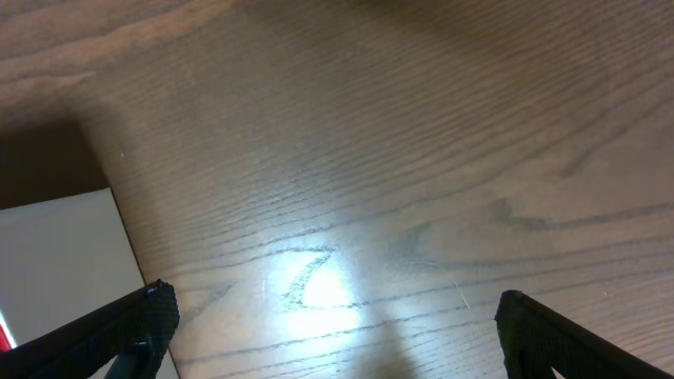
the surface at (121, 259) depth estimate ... 10.3 in.
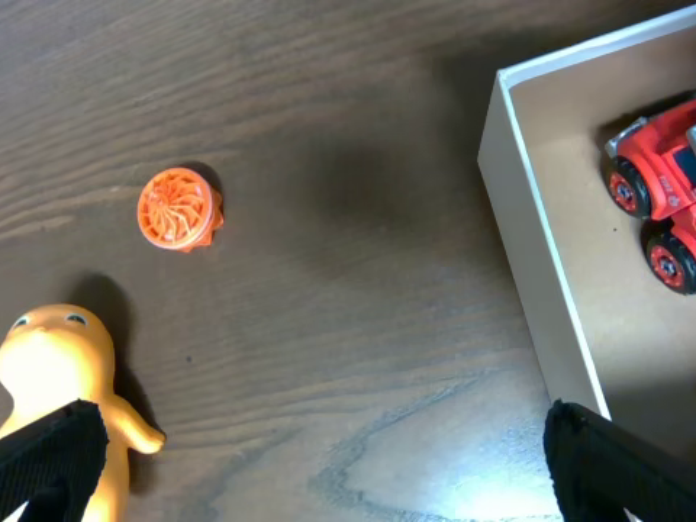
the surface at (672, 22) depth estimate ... 6.6 in.
